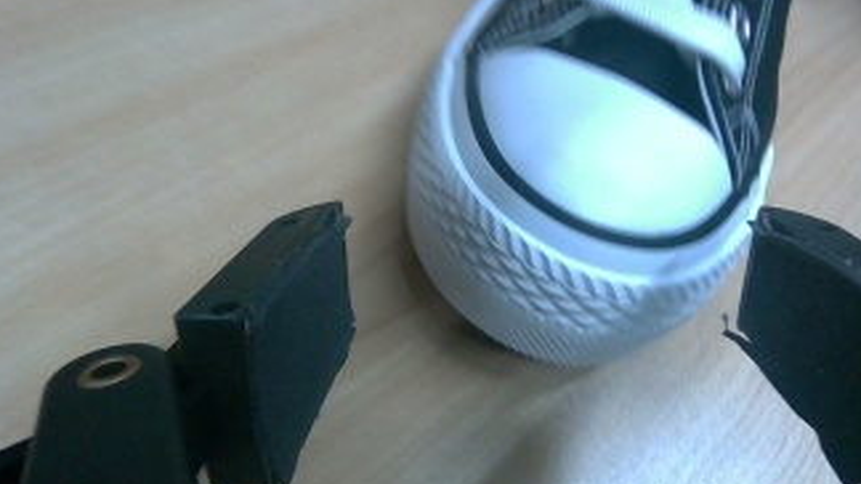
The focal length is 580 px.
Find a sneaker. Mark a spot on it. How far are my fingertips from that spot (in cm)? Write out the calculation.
Where the fingertips would meet: at (543, 262), depth ≈ 11.4 cm
Sneaker: at (591, 166), depth ≈ 11.1 cm
Ahead = object depth − fingertip depth = 11.1 − 11.4 = -0.3 cm
Right of the fingertips ≈ 0.9 cm
Down from the fingertips ≈ -1.9 cm
Straight-line distance = √(ahead² + right² + down²) = √((-0.3)² + 0.9² + (-1.9)²) = 2.1 cm
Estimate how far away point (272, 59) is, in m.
0.167
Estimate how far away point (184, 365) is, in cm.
6.5
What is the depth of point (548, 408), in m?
0.129
